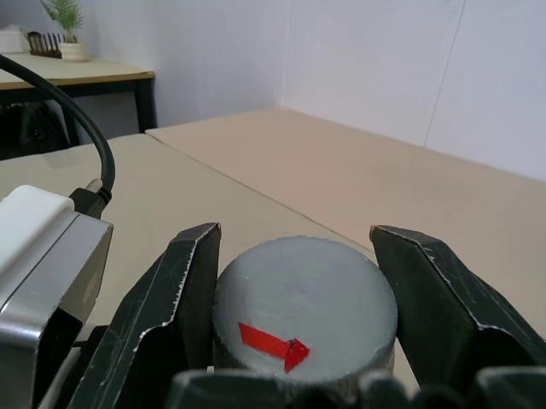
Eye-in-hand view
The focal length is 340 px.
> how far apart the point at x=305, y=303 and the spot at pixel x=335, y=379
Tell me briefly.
Roughly 1.7 centimeters.
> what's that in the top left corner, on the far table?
a small potted plant
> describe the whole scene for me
Two dark, worn gripper jaws are on either side of a round grey object with a bit of red tape on it, over light tan tabletops. A white and silver device with a black cable is at the left edge. Behind are pale walls and another table with a few things on it.
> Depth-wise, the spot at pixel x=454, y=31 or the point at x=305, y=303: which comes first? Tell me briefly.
The point at x=305, y=303 is closer to the camera.
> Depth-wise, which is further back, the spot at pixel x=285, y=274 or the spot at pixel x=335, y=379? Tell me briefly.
I think the spot at pixel x=285, y=274.
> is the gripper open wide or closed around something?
It's closed around a round grey object, with a jaw on each side.
